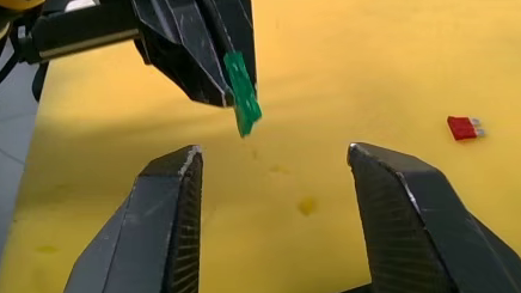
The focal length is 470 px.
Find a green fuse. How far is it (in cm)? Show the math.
Location: (244, 97)
Opposite edges: (235, 51), (252, 131)
Span in the image = √((252 − 235)² + (131 − 51)²) = 82 px
True span ≈ 2.3 cm
Distance from the camera = focal length × true span ÷ span in the image = 470 × 2.3 ÷ 82 = 13.2 cm
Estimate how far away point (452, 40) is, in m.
0.370
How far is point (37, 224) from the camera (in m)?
0.288
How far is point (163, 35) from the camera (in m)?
0.140
